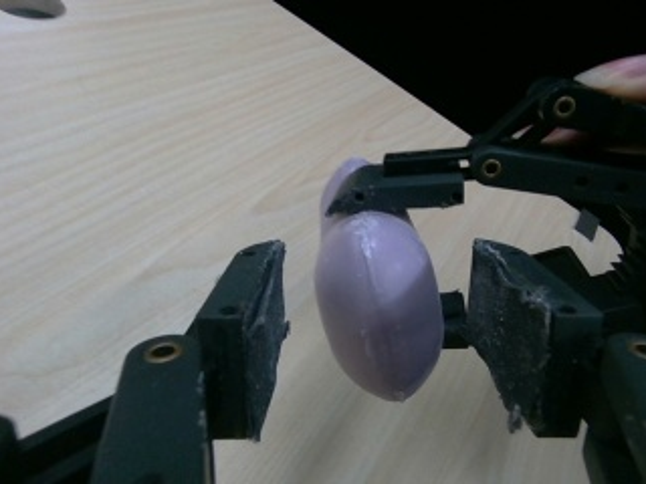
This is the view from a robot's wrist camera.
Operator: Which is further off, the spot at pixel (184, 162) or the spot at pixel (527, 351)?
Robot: the spot at pixel (184, 162)
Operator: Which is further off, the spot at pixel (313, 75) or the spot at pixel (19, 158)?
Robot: the spot at pixel (313, 75)
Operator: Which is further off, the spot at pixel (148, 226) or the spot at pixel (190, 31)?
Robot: the spot at pixel (190, 31)
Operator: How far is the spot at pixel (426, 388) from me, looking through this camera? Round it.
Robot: 0.25 meters
